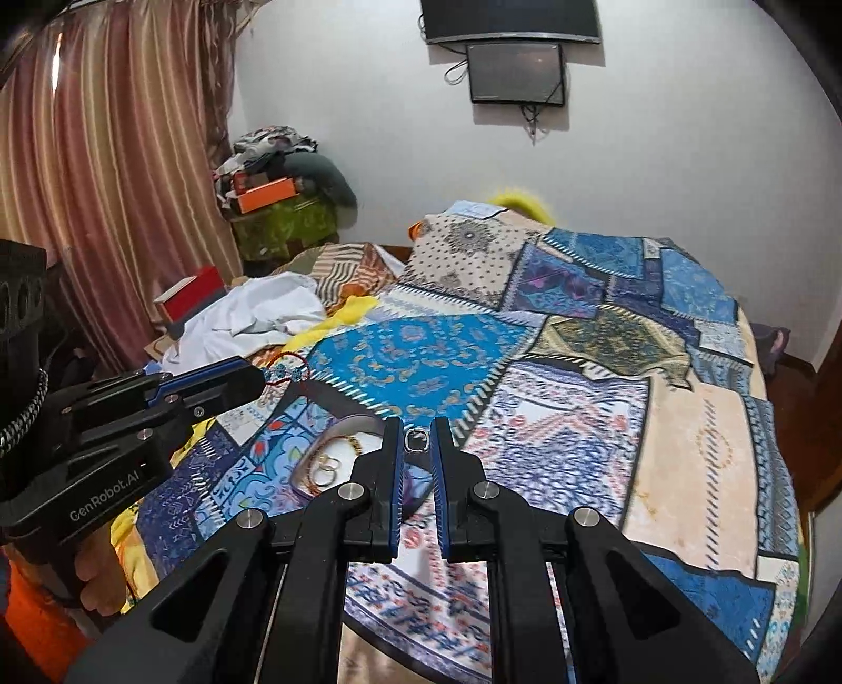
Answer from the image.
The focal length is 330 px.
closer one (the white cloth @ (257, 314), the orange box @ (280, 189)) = The white cloth
